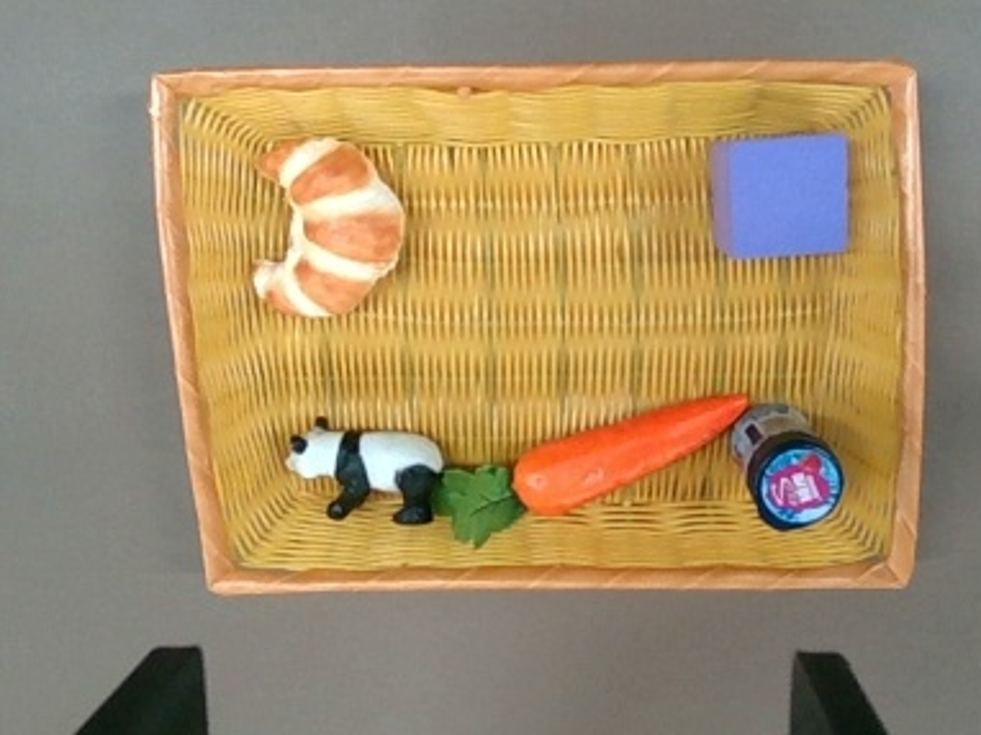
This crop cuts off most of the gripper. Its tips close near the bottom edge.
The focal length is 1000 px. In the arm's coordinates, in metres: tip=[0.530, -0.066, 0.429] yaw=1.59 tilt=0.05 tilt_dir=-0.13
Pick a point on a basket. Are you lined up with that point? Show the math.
Basket: at (561, 299)
Where the gripper would land: (548, 342)
Error right in the image ≈ 0.007 m
Error up in the image ≈ 0.026 m
Image right, in the arm's axes = (cos(yaw), sin(yaw)) = (cos(1.59), sin(1.59)) = (-0.019, 1.000)
Image up, in the arm's axes = (-sin(yaw), cos(yaw)) = (-1.000, -0.019)
Move = error right × image right + error up × image up = 0.007 × (-0.019, 1.000) + 0.026 × (-1.000, -0.019) = (-0.026, 0.007) m
New position = tip + move = (0.530, -0.066) + (-0.026, 0.007) = (0.504, -0.059) m
Length of the move = √((-0.026)² + 0.007²) = 0.027 m
Lined up (within 0.02 m)? 0.027 ≥ 0.02, so no
